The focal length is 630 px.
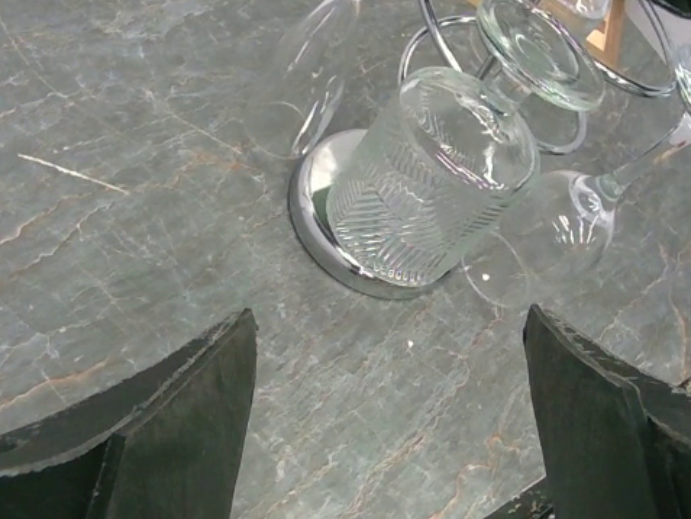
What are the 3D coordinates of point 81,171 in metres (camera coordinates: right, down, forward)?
(-0.172, -0.058, 0.425)

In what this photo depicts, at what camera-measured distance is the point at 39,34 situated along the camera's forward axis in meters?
0.47

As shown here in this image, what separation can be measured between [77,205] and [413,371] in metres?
0.25

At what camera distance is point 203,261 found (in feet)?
1.39

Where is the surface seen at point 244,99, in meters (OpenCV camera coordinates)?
(-0.079, -0.127, 0.503)

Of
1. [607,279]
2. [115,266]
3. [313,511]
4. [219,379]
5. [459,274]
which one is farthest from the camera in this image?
[607,279]

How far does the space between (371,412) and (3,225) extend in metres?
0.25

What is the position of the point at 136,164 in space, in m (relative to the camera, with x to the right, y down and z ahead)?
(-0.142, -0.065, 0.442)

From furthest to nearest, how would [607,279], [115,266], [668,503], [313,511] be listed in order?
[607,279], [115,266], [313,511], [668,503]

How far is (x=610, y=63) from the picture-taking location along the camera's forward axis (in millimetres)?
691

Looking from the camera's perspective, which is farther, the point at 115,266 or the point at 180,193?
the point at 180,193

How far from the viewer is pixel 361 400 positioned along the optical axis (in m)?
0.41

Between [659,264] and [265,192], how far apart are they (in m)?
0.39

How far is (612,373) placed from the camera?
100mm

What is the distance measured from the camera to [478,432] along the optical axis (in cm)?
43.2

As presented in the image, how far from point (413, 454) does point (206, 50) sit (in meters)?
0.35

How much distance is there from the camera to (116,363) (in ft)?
1.23

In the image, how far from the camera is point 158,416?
9.1 centimetres

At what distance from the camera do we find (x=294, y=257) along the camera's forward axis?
1.477 feet

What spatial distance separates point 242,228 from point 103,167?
99mm

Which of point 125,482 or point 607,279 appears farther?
point 607,279

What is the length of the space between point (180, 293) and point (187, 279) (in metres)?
0.01

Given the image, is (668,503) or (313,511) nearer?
(668,503)
